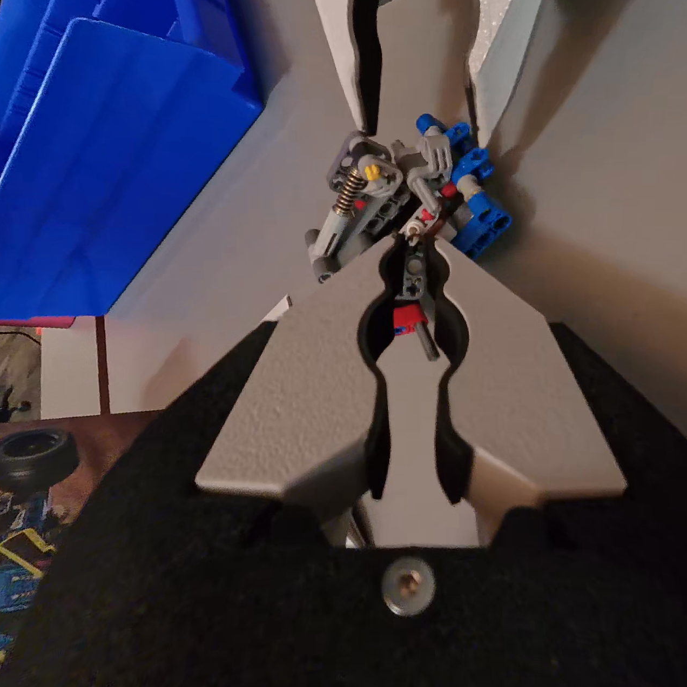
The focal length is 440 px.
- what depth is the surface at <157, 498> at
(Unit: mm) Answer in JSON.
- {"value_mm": 71}
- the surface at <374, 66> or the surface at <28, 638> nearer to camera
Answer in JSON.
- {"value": "surface at <28, 638>"}
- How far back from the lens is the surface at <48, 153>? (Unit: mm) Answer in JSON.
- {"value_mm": 261}
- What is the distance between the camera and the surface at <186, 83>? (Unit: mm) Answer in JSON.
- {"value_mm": 242}
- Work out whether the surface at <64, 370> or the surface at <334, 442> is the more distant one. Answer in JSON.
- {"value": "surface at <64, 370>"}
